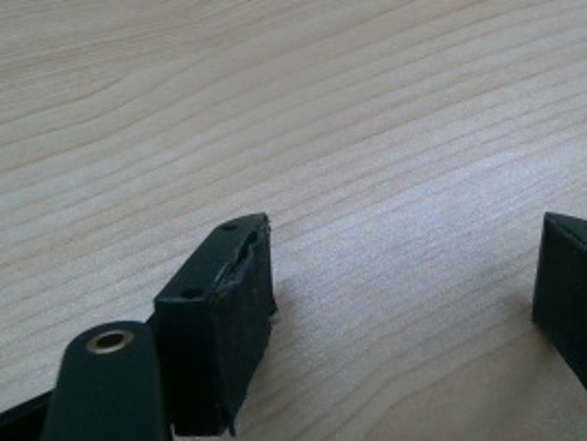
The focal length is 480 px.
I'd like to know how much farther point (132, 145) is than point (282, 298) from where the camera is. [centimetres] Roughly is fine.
About 3 cm.
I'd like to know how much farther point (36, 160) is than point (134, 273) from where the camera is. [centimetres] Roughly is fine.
About 2 cm.
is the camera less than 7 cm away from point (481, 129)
No.
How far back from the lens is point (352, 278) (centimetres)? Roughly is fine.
About 11 cm.
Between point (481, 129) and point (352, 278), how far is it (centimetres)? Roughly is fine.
About 6 cm.
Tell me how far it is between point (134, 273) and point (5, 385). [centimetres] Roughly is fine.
About 3 cm.
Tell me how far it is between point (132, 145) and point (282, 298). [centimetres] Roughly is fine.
About 6 cm.
